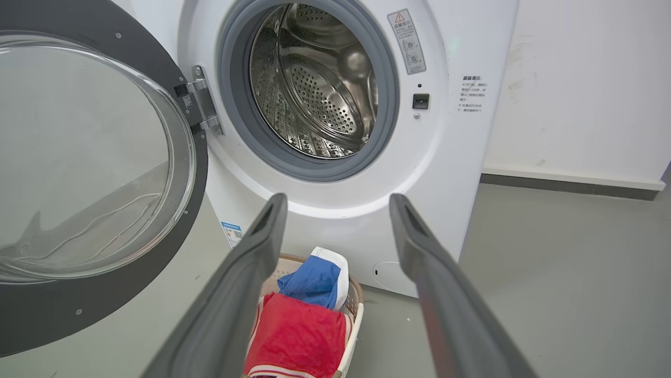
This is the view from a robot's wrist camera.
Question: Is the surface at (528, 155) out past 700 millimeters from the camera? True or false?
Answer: true

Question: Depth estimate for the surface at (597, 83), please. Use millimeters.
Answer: 714 millimeters

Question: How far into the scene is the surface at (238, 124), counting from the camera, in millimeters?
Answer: 530 millimeters

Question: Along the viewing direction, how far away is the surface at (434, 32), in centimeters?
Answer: 32.1 centimeters

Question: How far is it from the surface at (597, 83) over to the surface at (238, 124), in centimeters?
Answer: 99.0 centimeters

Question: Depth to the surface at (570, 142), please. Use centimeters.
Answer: 81.5 centimeters

